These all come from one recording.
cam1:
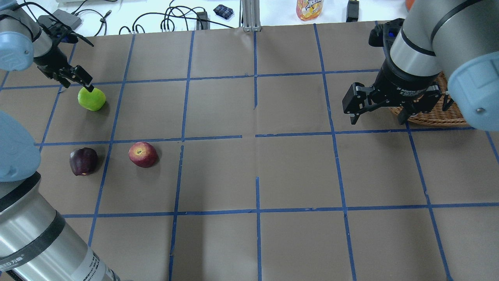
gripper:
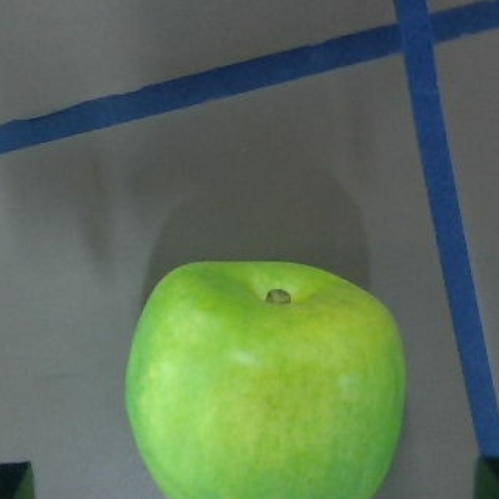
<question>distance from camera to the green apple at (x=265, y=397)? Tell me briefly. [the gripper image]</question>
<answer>Looks like 0.182m.</answer>
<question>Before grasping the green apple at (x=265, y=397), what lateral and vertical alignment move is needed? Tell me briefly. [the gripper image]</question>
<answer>0.005m to the right and 0.010m up.</answer>
